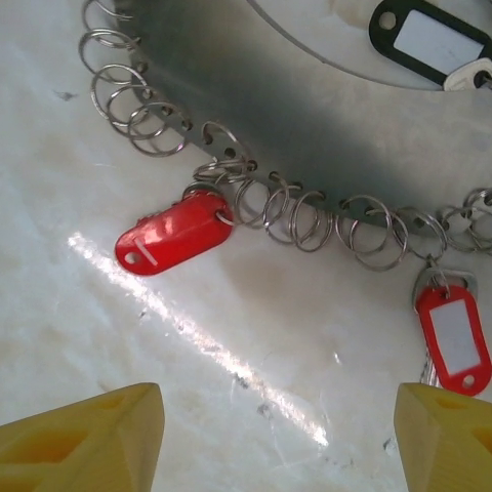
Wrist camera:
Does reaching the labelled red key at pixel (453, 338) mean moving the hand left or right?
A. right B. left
A
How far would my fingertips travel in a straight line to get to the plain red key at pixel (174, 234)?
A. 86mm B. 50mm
A
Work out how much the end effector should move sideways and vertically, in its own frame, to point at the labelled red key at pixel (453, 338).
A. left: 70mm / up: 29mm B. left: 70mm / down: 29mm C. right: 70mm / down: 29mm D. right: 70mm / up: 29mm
C
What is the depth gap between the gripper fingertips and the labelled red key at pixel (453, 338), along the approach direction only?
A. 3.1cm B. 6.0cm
B
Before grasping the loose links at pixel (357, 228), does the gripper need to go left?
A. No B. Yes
A
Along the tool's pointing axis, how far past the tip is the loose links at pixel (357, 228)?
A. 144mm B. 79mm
B
